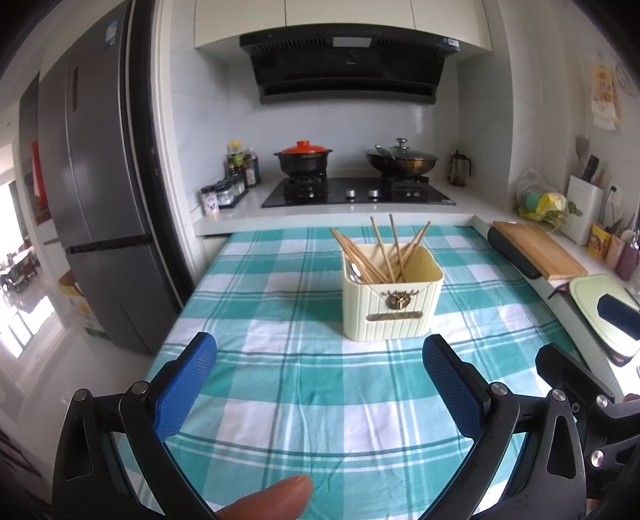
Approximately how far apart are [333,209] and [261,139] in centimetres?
69.5

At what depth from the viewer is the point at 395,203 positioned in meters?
0.855

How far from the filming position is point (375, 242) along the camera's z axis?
72.4 cm

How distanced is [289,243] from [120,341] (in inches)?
55.75

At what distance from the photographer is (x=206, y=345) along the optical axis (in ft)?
0.328

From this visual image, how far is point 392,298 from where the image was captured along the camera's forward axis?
1.179 feet

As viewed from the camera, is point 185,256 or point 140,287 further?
point 140,287

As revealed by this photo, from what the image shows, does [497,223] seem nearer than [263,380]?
No

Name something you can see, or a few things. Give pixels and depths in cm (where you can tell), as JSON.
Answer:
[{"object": "metal spoon", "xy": [353, 271]}, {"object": "teal checked tablecloth", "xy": [295, 384], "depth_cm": 34.8}, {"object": "lidded wok", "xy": [400, 160], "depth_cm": 84.5}, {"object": "red-lidded pot", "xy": [302, 156], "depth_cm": 91.1}, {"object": "grey fridge", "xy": [99, 191]}, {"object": "stove", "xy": [356, 191]}]

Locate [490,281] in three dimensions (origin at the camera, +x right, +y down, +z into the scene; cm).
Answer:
(44.1, 4.1, 52.0)

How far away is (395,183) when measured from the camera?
37.57 inches

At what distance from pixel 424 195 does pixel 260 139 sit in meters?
0.873

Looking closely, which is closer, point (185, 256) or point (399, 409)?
point (399, 409)

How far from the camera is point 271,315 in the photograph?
1.590 feet

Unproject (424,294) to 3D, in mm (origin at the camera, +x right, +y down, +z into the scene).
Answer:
(165, 46, 357)

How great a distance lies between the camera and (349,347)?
1.332 ft

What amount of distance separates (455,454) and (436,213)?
0.741 meters

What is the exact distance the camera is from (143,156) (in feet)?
2.005
